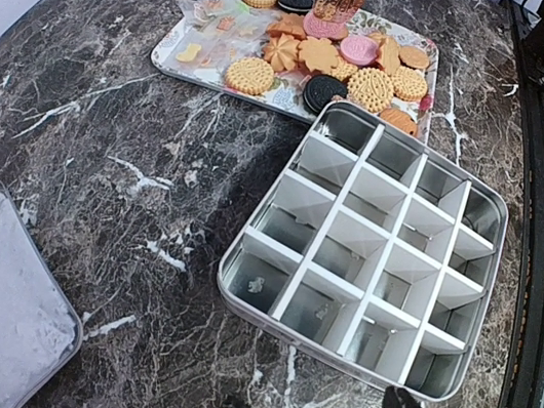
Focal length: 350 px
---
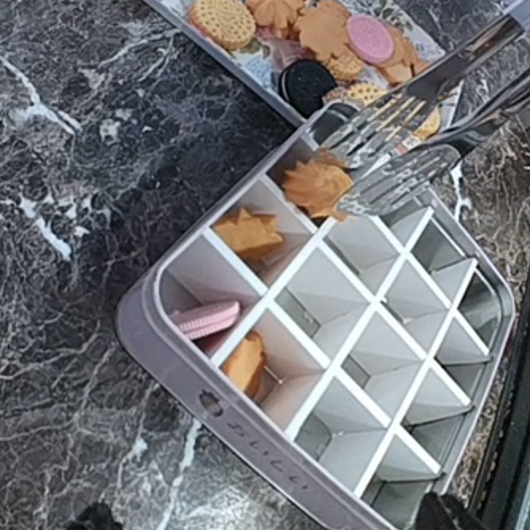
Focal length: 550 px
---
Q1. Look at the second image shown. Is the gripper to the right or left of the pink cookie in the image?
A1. left

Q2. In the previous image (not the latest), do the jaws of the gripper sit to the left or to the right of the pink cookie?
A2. left

